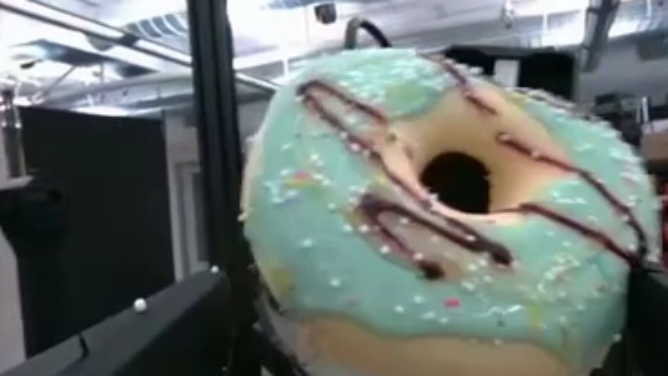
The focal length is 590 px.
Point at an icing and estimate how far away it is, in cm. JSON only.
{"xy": [422, 273], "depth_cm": 9.6}
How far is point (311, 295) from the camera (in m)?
0.098
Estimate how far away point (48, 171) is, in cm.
259.3
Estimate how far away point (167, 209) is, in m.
3.270
